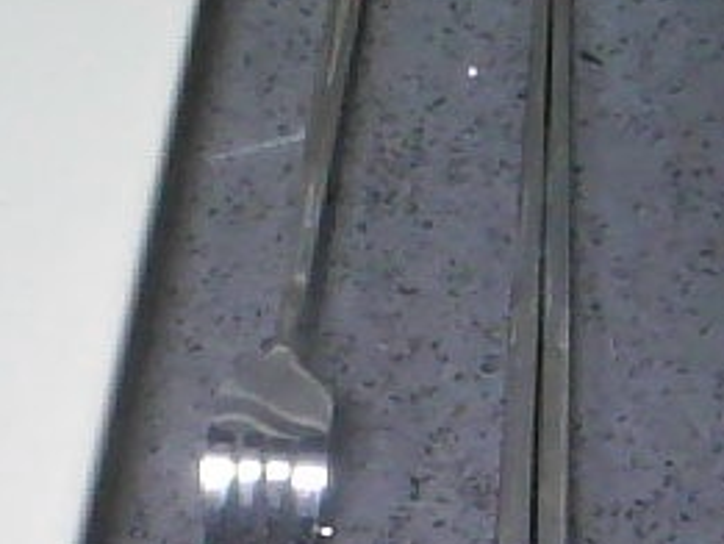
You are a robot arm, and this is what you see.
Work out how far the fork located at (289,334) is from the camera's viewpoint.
Approx. 11.1 inches.
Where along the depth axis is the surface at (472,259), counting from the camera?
Approx. 11.5 inches.
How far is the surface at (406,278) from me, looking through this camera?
Approx. 11.5 inches.
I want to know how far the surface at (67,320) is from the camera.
Approx. 11.3 inches.
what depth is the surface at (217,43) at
Approx. 13.0 inches.
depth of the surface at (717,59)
Approx. 12.6 inches.
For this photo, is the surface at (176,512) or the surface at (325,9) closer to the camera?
The surface at (176,512).
